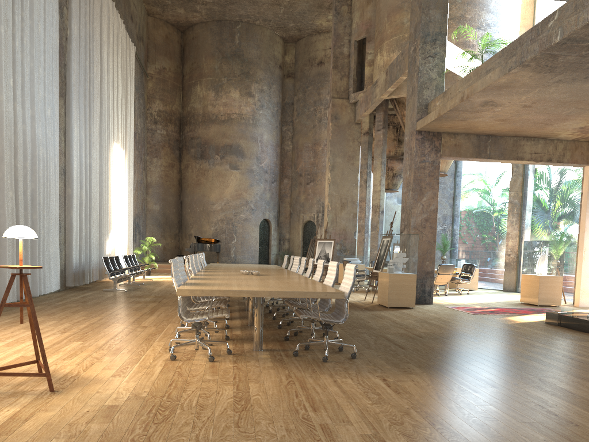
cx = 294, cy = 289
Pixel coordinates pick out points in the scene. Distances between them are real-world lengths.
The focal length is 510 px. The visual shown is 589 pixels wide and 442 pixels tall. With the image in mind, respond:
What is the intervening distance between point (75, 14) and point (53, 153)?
3.96m

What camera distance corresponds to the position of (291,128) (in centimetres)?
2595

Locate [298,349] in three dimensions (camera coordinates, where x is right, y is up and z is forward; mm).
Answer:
(47, -656, 5508)

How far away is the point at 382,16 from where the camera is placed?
1524 cm

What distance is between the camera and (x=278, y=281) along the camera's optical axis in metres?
6.18

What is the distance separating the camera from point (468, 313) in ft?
33.0

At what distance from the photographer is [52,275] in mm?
10929

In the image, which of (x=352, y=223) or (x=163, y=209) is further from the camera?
(x=163, y=209)

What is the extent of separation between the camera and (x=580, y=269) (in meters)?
12.0

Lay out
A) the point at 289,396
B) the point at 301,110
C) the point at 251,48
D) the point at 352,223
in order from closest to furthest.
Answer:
the point at 289,396
the point at 352,223
the point at 251,48
the point at 301,110

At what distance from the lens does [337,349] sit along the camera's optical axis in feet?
19.5

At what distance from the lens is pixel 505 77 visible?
7646mm

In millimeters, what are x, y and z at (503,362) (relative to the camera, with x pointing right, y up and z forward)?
(2271, -800, 5505)

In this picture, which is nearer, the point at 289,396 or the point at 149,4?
the point at 289,396

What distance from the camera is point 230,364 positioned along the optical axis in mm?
5026

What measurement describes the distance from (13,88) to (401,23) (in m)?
10.6

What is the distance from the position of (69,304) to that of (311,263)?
186 inches

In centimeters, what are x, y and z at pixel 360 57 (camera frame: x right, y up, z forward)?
(248, 872, 1901)

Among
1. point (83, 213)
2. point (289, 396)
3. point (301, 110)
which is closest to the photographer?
point (289, 396)

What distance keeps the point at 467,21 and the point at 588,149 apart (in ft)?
16.6

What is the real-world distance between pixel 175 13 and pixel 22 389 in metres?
23.2

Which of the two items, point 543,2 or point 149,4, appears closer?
point 149,4

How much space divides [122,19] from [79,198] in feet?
29.9
